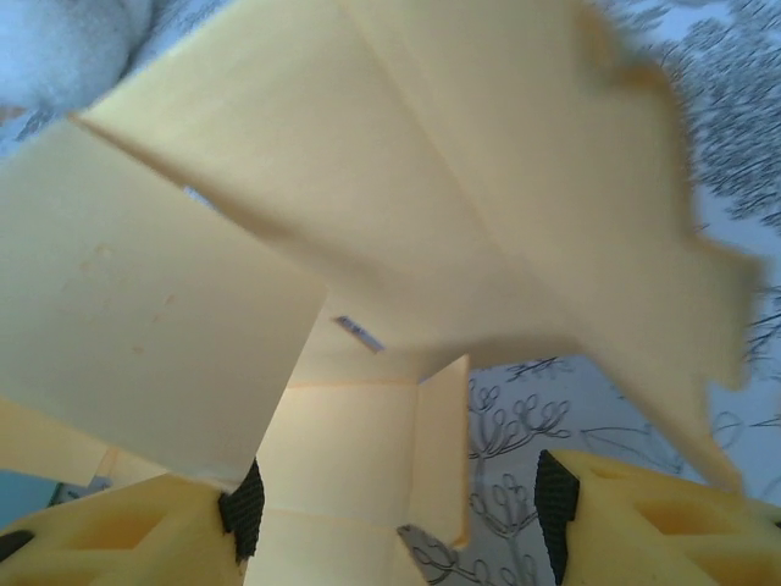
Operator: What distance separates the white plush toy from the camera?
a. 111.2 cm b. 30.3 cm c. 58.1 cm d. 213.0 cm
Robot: b
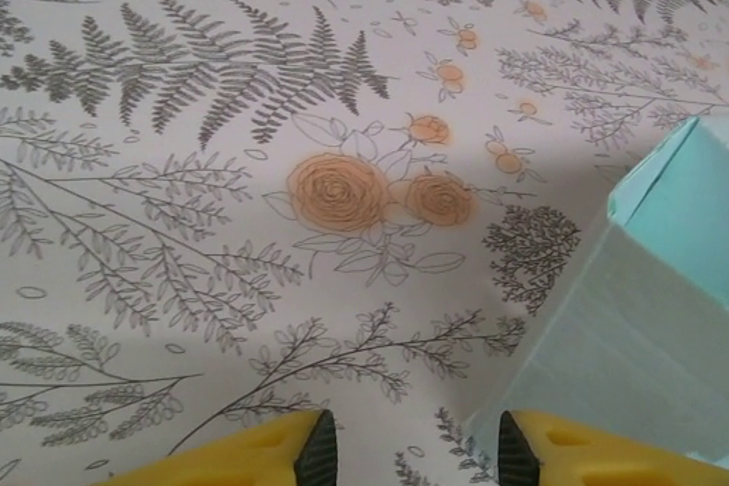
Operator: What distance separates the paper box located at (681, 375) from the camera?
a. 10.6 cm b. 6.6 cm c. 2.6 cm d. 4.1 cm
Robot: a
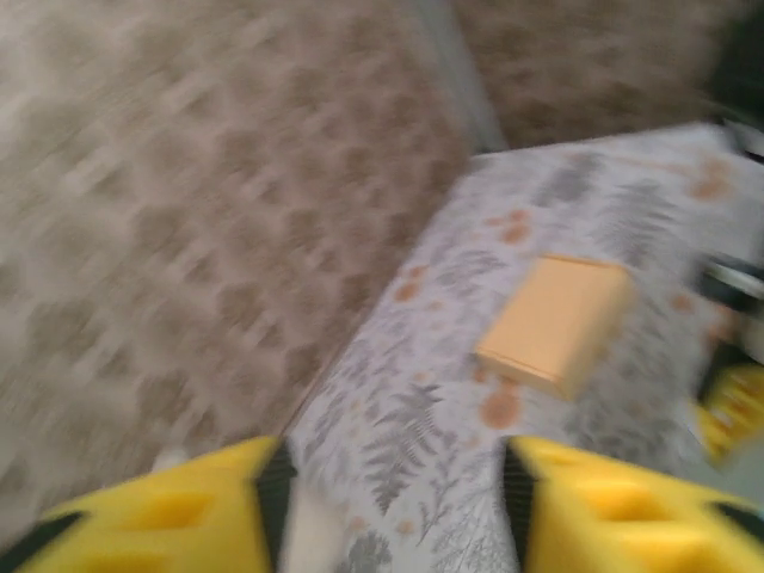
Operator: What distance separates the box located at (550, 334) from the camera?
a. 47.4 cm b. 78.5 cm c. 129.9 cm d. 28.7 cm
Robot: a
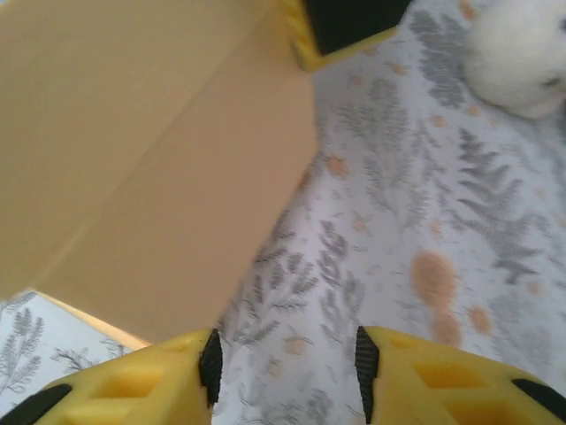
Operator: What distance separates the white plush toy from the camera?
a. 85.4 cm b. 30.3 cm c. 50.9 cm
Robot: b
